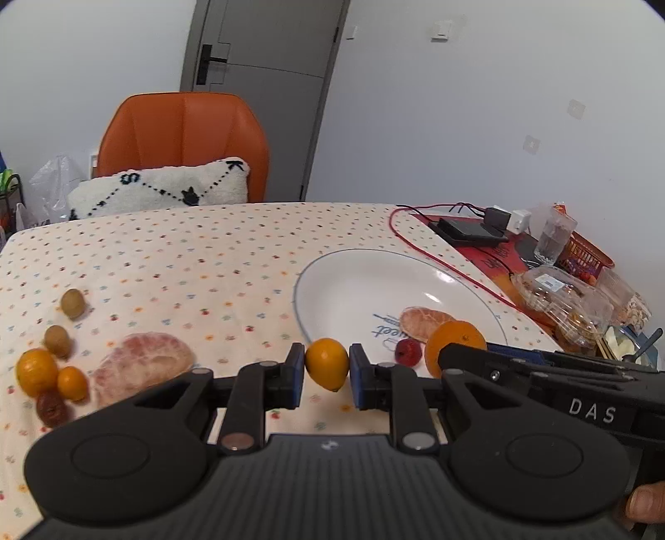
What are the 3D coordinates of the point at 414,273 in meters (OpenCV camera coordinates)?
(0.099, -0.005, 0.351)

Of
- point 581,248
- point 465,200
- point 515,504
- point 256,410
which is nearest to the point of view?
point 515,504

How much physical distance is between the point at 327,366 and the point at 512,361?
88 mm

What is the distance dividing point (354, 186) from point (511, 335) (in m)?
1.385

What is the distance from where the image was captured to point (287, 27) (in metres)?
1.336

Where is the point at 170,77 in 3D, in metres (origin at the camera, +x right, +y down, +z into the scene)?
(-0.848, -1.074, 1.239)

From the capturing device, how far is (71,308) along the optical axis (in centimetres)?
20.5

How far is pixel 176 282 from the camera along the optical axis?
292 mm

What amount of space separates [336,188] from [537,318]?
60.01 inches

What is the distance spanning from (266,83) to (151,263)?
164.4 centimetres

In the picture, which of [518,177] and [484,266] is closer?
[484,266]

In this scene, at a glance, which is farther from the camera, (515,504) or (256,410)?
(256,410)

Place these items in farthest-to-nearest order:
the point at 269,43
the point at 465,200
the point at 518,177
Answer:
1. the point at 269,43
2. the point at 465,200
3. the point at 518,177

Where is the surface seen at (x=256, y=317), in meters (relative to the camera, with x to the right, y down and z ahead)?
(-0.066, 0.037, 0.279)

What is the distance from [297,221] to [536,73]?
36.42 inches

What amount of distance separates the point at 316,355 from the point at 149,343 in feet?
0.463

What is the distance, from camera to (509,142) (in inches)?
32.30

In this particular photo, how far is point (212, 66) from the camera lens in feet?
4.279

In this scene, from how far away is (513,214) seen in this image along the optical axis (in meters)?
0.627

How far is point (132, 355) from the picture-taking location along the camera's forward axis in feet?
0.616

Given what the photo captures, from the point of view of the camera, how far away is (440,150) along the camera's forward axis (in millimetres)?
1081

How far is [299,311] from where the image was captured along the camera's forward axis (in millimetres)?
240

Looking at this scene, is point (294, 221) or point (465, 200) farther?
point (465, 200)
